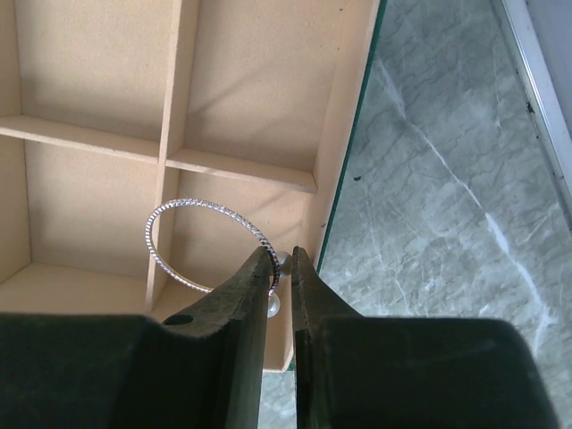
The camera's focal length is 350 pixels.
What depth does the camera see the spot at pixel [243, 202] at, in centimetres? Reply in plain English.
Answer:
From the viewpoint of this photo, the spot at pixel [243, 202] is 19.4 centimetres away.
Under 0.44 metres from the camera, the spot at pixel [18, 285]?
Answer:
Yes
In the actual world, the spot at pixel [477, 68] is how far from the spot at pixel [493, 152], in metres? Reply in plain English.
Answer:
A string stretched from the spot at pixel [477, 68] to the spot at pixel [493, 152] would measure 0.047 metres.
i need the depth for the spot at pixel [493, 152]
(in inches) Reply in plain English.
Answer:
The estimated depth of the spot at pixel [493, 152] from the camera is 7.6 inches.
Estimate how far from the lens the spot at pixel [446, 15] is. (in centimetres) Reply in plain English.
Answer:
Along the camera's viewing axis, the spot at pixel [446, 15] is 17.0 centimetres out.
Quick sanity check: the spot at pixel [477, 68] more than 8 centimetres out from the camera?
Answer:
Yes
